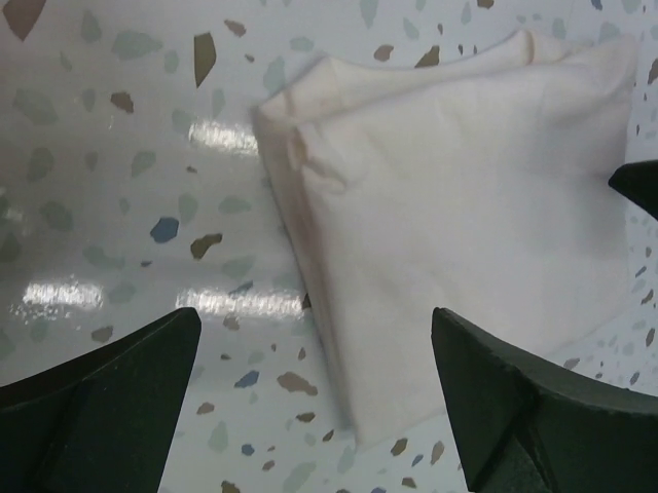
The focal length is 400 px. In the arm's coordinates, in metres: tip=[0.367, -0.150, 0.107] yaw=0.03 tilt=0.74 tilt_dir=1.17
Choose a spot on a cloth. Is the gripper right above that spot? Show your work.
Cloth: pixel (444, 185)
Where the gripper would land: (261, 264)
Offset right in the picture: about 0.115 m
Offset up in the picture: about 0.046 m
Picture right, in the arm's axes = (cos(yaw), sin(yaw)) = (cos(0.03), sin(0.03)) = (1.000, 0.030)
Picture up, in the arm's axes = (-sin(yaw), cos(yaw)) = (-0.030, 1.000)
Move = offset right * picture right + offset up * picture up = 0.115 * (1.000, 0.030) + 0.046 * (-0.030, 1.000) = (0.114, 0.049) m
Target = tip + move = (0.367, -0.150) + (0.114, 0.049) = (0.481, -0.101) m
Length of the move = sqrt(0.114^2 + 0.049^2) = 0.124 m
Lined up (within 0.02 m)? 0.124 >= 0.02, so no
